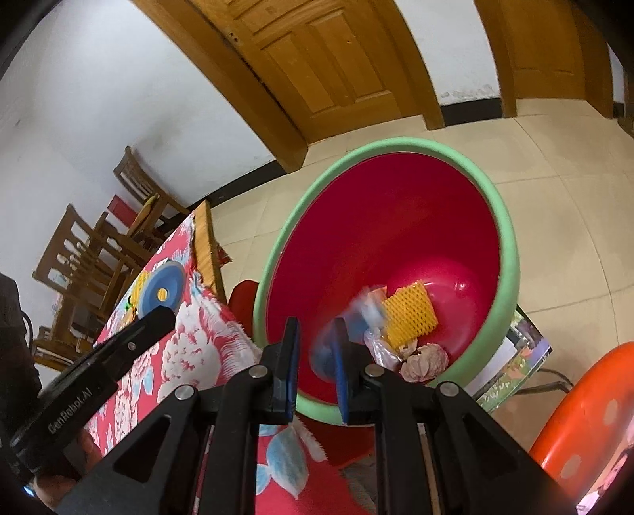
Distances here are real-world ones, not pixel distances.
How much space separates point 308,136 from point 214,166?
682 millimetres

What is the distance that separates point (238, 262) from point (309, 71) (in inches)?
45.98

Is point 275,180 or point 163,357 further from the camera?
point 275,180

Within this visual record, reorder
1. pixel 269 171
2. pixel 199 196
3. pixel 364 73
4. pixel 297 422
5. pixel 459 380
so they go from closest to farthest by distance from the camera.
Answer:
1. pixel 459 380
2. pixel 297 422
3. pixel 364 73
4. pixel 269 171
5. pixel 199 196

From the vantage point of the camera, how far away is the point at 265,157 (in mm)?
1409

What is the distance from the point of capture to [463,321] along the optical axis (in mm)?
310

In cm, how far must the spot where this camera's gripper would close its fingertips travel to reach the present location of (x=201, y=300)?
15.5

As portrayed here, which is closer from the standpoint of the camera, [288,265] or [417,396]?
[417,396]

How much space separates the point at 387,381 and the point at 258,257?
116.7 centimetres

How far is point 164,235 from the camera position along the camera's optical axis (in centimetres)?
209.6

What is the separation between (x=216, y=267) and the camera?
0.268 metres

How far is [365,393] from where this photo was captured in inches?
2.89

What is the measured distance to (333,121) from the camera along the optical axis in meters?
1.339

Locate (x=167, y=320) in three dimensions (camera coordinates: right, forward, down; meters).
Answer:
(-0.096, 0.135, 0.038)

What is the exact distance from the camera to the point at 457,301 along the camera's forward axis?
1.090ft

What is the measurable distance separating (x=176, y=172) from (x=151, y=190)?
277 millimetres

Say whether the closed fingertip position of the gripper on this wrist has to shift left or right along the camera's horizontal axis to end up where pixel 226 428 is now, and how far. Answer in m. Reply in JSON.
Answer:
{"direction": "left", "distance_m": 0.025}

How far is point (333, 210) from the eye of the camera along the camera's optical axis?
28.6 cm

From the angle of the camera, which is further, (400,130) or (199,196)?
(199,196)

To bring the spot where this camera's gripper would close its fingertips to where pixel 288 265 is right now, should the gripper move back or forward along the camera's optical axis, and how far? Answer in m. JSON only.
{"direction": "forward", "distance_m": 0.158}

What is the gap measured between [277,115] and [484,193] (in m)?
1.472

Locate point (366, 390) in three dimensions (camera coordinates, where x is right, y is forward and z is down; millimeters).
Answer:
(18, 75, 44)

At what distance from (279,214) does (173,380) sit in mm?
1164

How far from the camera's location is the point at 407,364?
307mm

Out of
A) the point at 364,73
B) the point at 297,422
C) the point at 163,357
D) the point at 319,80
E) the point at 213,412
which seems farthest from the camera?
the point at 319,80

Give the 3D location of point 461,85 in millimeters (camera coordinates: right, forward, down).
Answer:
(691, 754, -832)

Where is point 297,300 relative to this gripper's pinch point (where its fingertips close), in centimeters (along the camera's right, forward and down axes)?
(-2.1, 16.5, 1.0)
